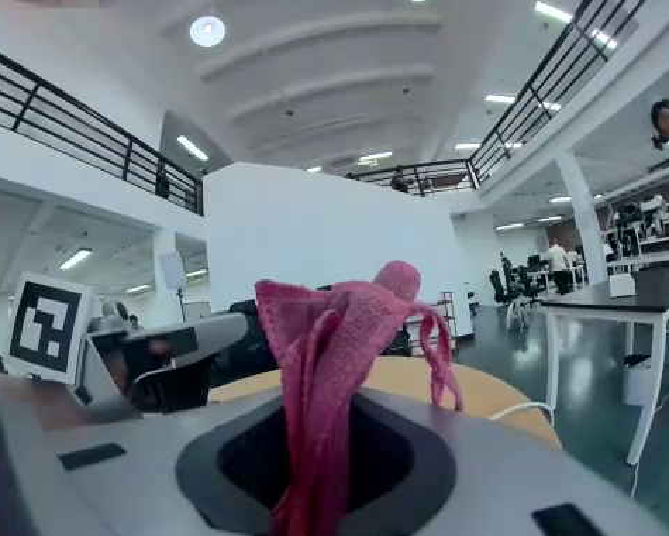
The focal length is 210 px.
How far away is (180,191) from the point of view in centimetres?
347.4

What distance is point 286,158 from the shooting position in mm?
6321

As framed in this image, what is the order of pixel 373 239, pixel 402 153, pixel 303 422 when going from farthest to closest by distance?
pixel 402 153 > pixel 373 239 > pixel 303 422

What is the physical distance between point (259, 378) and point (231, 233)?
3139mm

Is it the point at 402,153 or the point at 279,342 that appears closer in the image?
the point at 279,342

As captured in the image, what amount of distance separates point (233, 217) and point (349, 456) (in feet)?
12.710

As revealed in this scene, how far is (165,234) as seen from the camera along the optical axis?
2.740 metres

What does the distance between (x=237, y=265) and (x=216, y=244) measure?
2.177 ft

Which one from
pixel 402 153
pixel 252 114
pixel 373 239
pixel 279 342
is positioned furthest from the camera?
pixel 402 153

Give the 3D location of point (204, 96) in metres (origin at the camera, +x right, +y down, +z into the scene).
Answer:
(-2.916, -4.026, 3.690)

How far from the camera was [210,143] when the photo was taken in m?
4.294

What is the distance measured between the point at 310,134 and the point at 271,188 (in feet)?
11.310

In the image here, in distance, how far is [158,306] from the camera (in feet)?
8.211

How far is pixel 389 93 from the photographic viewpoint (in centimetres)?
464.3

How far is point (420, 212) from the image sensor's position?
10.543 ft

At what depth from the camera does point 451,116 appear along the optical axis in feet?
15.432

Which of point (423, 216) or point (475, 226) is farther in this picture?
point (475, 226)

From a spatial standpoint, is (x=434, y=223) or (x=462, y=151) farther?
(x=462, y=151)

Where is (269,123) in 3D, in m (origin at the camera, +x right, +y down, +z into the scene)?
(-1.694, -3.932, 5.014)

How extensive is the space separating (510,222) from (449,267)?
4.094 m

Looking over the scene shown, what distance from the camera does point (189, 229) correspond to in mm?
3272

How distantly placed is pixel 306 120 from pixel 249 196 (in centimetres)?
341.1

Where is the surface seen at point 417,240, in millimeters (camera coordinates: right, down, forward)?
(1259, -419, 3128)
